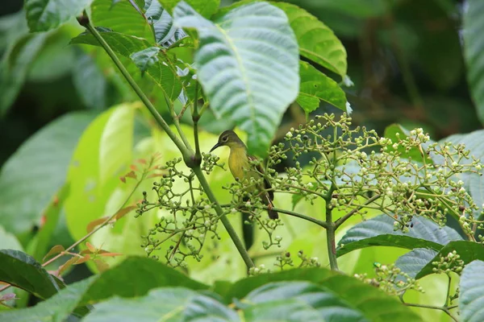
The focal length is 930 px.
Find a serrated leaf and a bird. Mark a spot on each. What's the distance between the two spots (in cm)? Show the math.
Serrated leaf: pixel (396, 237), depth ≈ 81.5 cm
Bird: pixel (244, 167), depth ≈ 97.8 cm
Offset across the image ≈ 14.5 cm
Depth offset = 97.8 - 81.5 = 16.3 cm
Distance = sqrt(offset across the image^2 + depth offset^2) = sqrt(14.5^2 + 16.3^2) = 21.8 cm
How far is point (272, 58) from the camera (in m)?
0.699
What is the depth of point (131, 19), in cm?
88.0
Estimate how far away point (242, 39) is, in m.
0.708
